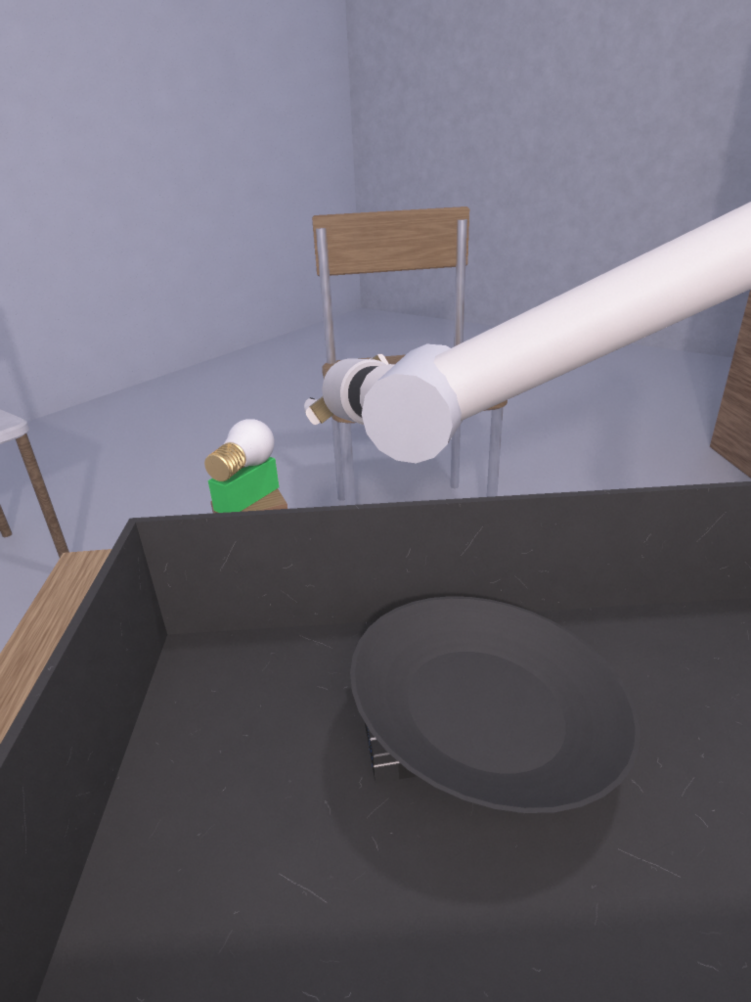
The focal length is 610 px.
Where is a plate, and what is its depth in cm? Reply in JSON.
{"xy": [495, 705], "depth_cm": 41.6}
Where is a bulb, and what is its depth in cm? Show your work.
Pixel: (241, 449)
Edge pixels: (205, 465), (271, 432)
Size in the image = √((271 - 205)² + (465 - 432)²) = 74 px
True size ≈ 6.7 cm
Distance = focal length × true size / size in the image = 610 × 6.7 / 74 = 55.2 cm
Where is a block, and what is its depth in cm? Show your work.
Pixel: (244, 487)
Edge pixels: (212, 499), (277, 476)
Size in the image = √((277 - 212)² + (499 - 476)²) = 69 px
True size ≈ 6.6 cm
Distance = focal length × true size / size in the image = 610 × 6.6 / 69 = 58.3 cm
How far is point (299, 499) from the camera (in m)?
2.017
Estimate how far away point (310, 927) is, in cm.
33.0
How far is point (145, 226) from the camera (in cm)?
291.0
